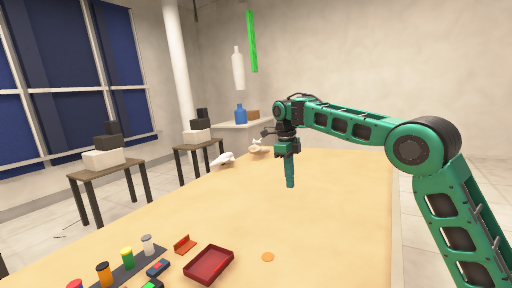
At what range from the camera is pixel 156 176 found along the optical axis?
4671 millimetres

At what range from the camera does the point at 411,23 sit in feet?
12.84

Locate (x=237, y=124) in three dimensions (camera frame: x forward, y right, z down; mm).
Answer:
(4590, -384, -405)

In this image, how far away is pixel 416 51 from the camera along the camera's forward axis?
3973 mm

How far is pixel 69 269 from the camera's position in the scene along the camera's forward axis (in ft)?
3.50

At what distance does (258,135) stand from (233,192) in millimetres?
3148

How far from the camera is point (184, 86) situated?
189.60 inches

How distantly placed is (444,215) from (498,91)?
4.86 meters

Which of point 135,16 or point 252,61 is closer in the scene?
point 252,61

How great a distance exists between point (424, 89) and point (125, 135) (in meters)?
5.90

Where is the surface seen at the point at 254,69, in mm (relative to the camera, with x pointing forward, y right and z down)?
(4300, -29, -1449)

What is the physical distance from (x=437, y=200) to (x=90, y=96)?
5.13m

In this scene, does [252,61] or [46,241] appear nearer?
[46,241]

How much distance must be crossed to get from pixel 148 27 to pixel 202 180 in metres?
4.80

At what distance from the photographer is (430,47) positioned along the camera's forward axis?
152.09 inches

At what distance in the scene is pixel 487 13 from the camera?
342.6 cm

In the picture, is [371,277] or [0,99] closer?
[371,277]

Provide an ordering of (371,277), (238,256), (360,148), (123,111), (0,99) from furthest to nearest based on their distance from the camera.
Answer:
1. (360,148)
2. (123,111)
3. (0,99)
4. (238,256)
5. (371,277)

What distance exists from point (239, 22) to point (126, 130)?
374.9 centimetres

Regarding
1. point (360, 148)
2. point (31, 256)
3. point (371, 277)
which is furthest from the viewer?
point (360, 148)

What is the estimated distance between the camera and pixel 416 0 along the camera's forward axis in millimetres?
3806

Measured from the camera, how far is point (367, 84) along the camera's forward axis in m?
4.49

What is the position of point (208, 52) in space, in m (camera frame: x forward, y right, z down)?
(6.332, -1.361, -2.622)
